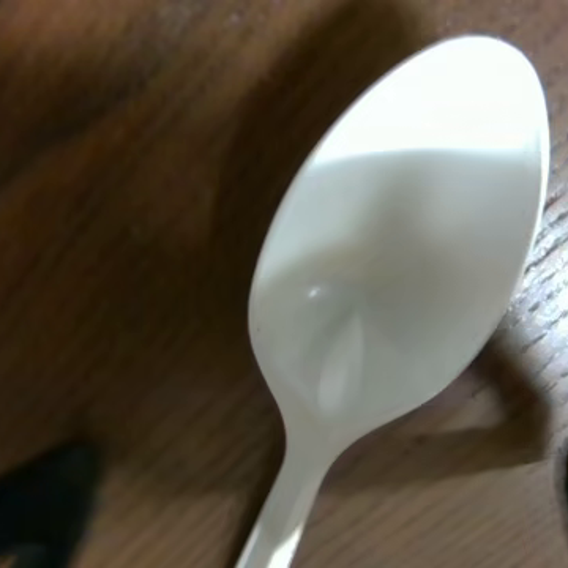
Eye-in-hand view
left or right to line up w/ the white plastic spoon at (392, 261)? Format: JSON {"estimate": "right"}
